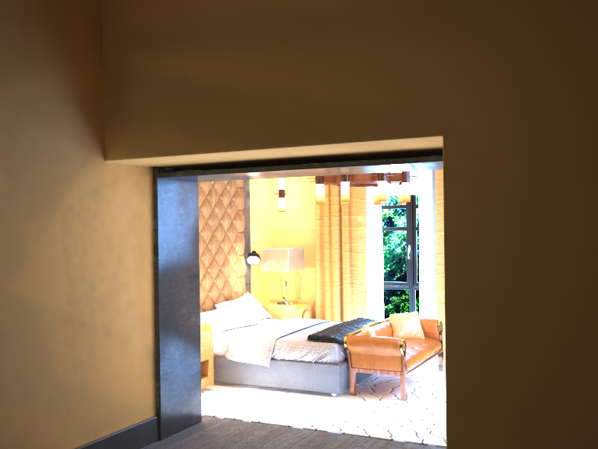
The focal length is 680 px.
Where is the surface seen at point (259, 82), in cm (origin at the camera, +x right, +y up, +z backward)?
(-26, 91, -438)

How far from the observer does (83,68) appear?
4.75 m

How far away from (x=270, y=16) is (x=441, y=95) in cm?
125

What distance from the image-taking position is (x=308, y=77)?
4218mm

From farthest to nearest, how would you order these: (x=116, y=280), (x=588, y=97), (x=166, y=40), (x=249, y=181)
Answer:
(x=249, y=181) > (x=116, y=280) > (x=166, y=40) > (x=588, y=97)

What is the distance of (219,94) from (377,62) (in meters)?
1.11

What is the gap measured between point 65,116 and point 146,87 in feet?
1.94

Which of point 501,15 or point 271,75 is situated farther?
point 271,75

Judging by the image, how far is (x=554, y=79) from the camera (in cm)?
359

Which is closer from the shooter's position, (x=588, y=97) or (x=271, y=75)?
(x=588, y=97)

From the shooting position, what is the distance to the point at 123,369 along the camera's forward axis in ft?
16.6

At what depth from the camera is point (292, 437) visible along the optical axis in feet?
17.8

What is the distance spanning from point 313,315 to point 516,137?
604cm

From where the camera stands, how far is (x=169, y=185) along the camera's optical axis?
5.56 m

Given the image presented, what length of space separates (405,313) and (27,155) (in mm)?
4895

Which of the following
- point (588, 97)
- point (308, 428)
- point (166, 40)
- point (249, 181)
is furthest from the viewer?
point (249, 181)

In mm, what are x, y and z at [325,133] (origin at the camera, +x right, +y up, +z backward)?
(164, 563, -4170)

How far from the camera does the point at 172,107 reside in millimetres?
4674

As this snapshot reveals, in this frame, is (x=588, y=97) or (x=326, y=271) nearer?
(x=588, y=97)

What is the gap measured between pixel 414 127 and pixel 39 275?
2.55 metres

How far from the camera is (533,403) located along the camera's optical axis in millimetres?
3633

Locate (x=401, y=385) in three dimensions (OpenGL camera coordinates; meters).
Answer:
(1.00, -1.56, -6.54)

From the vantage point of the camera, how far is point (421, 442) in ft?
17.2
